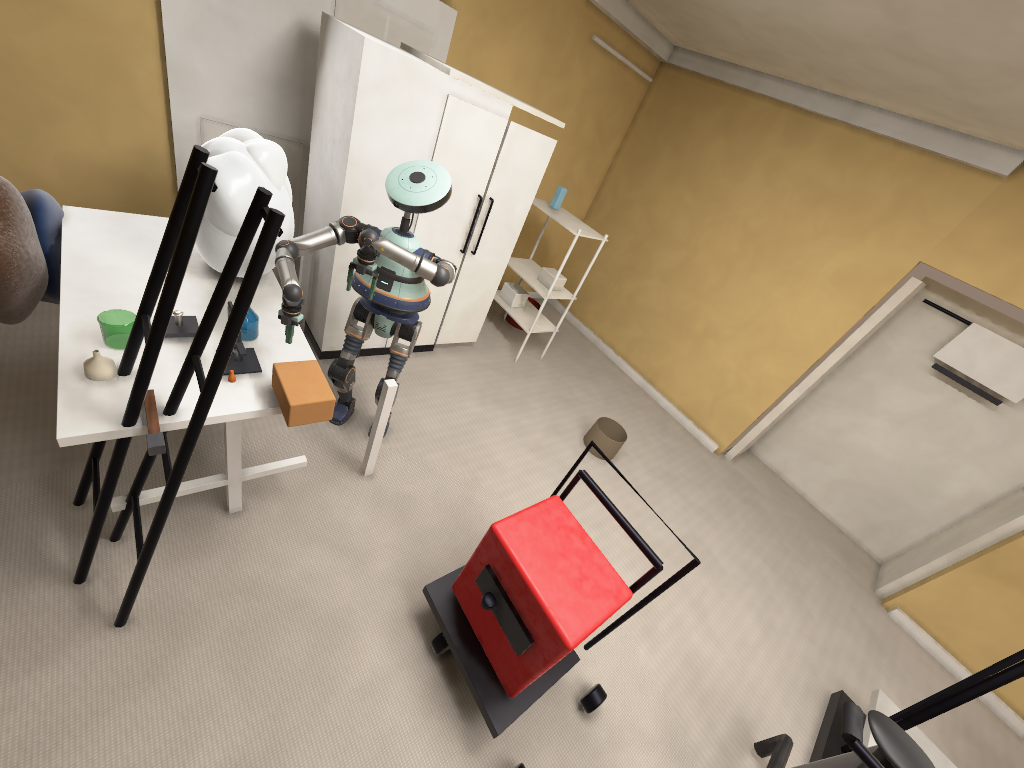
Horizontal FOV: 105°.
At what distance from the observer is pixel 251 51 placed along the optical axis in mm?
2271

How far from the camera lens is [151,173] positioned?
2.41m

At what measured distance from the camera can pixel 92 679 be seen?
1320mm

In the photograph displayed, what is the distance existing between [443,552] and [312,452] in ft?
3.08

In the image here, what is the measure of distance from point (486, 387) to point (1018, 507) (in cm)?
390.9

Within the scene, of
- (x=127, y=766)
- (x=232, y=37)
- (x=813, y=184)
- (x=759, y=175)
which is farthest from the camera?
(x=759, y=175)

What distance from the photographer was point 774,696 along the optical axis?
7.309ft

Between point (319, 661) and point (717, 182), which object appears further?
point (717, 182)

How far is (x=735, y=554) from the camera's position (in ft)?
9.82

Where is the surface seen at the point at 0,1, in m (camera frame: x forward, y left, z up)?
(1.766, 2.273, 1.700)

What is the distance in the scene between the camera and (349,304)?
270.9 centimetres

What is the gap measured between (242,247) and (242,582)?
55.75 inches

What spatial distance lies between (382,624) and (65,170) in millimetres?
2986

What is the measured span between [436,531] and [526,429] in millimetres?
1192

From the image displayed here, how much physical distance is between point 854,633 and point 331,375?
3.96 metres

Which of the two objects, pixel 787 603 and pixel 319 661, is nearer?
pixel 319 661

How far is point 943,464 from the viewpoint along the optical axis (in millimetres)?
3273

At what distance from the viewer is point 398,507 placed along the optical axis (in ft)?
7.29

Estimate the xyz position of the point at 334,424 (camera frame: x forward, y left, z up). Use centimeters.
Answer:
(247.9, 110.7, -25.3)

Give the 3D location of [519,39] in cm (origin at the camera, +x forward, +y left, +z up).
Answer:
(307.7, -5.8, 266.9)

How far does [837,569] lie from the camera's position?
3.34 meters

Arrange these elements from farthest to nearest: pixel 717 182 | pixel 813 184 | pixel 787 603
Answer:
pixel 717 182 > pixel 813 184 > pixel 787 603

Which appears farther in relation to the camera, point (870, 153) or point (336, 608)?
point (870, 153)
